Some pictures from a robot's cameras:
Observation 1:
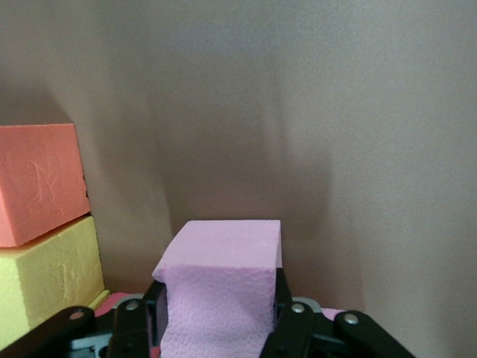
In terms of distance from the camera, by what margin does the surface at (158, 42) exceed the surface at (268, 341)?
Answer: 8.1 cm
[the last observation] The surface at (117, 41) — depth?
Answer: 17.3 cm
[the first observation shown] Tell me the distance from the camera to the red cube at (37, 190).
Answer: 16.1 cm
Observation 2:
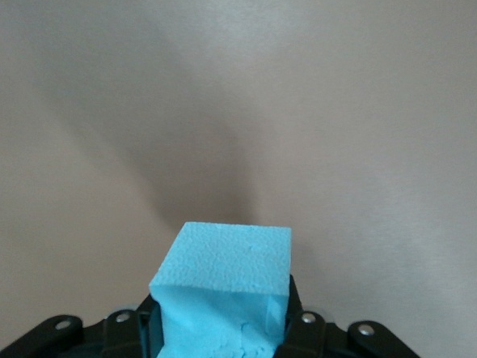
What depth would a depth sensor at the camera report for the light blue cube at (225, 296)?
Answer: 12.2 cm
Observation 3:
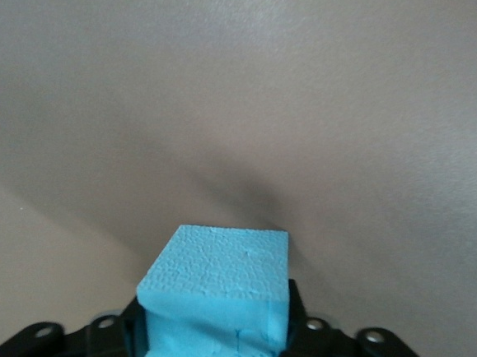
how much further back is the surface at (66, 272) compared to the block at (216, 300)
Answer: 8.6 cm
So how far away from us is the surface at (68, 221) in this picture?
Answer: 19.5 cm
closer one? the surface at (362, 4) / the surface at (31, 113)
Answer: the surface at (362, 4)
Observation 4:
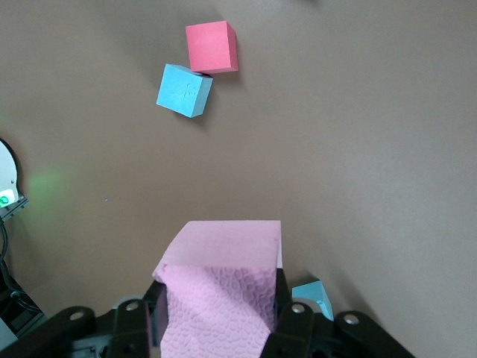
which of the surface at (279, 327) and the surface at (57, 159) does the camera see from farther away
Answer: the surface at (57, 159)
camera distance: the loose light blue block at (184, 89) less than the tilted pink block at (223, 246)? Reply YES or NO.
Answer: NO
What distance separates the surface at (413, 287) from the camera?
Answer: 52.7 cm
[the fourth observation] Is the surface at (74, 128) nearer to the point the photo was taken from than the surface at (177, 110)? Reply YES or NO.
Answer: NO
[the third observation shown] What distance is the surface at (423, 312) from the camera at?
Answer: 16.7 cm
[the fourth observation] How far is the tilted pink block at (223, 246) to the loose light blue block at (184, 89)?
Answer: 33.3 cm
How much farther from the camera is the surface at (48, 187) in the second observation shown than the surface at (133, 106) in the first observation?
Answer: 7.6 cm
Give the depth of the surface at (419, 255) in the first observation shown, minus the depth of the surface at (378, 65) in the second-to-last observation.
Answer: 3.3 cm
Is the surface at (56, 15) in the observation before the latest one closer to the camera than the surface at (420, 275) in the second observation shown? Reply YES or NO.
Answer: YES
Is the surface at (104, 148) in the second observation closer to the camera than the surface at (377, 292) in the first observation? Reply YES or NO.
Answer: NO
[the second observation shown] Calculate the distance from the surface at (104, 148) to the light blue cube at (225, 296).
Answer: 17.0 cm
